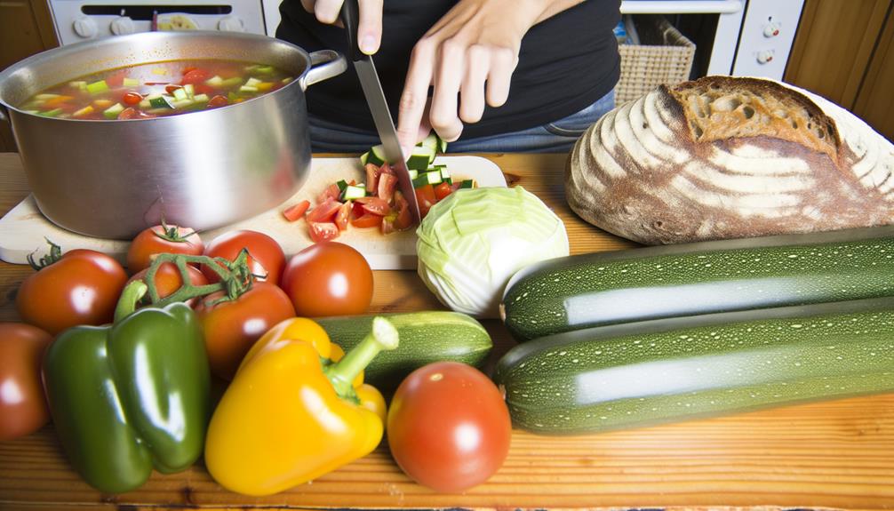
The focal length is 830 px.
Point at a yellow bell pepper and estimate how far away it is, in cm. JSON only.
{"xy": [296, 410], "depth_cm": 42.8}
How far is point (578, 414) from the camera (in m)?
0.473
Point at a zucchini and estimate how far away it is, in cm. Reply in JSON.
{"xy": [413, 343], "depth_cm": 50.5}
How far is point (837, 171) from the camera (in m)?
0.583
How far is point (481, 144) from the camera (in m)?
0.826
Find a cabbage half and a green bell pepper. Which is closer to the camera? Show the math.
Cabbage half: pixel (483, 243), depth ≈ 56.3 cm
Green bell pepper: pixel (130, 394), depth ≈ 43.3 cm
Comparison: 43.3 < 56.3
Closer to the camera: green bell pepper
